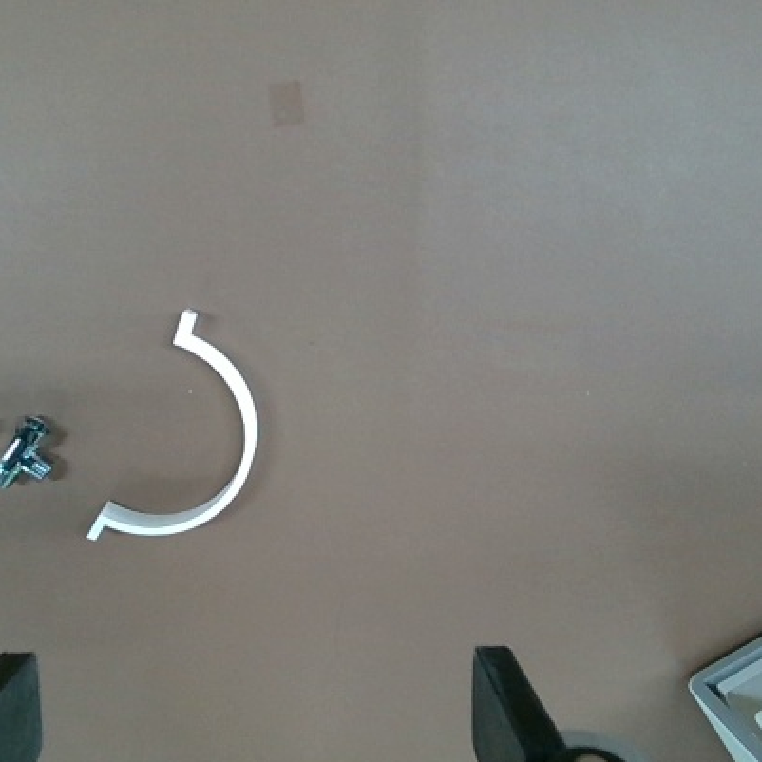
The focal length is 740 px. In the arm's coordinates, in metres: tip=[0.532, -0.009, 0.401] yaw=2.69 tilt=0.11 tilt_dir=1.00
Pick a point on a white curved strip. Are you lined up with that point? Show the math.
White curved strip: pixel (116, 517)
Where the gripper would land: (299, 365)
Offset right in the picture ~ -0.145 m
Offset up in the picture ~ -0.116 m
Picture right, in the arm's axes = (cos(yaw), sin(yaw)) = (cos(2.69), sin(2.69)) = (-0.900, 0.436)
Picture up, in the arm's axes = (-sin(yaw), cos(yaw)) = (-0.436, -0.900)
Move = offset right * picture right + offset up * picture up = -0.145 * (-0.900, 0.436) + (-0.116) * (-0.436, -0.900) = (0.181, 0.041) m
Target = tip + move = (0.532, -0.009) + (0.181, 0.041) = (0.713, 0.032) m
Distance to move = sqrt(0.181**2 + 0.041**2) = 0.186 m
Lined up (within 0.02 m)? 0.186 >= 0.02, so no
